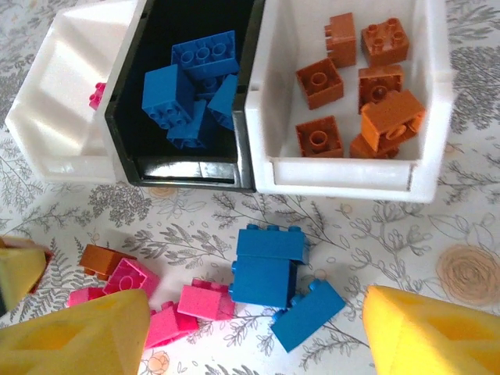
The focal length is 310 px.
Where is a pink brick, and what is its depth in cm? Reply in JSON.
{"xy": [130, 275], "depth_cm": 25.1}
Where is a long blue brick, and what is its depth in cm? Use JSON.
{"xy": [311, 310], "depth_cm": 19.1}
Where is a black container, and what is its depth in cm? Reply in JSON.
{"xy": [151, 162], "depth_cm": 25.6}
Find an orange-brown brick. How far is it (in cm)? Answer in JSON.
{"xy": [384, 41], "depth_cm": 25.5}
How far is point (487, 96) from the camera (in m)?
0.236
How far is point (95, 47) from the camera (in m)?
0.356
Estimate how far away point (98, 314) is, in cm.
7.4
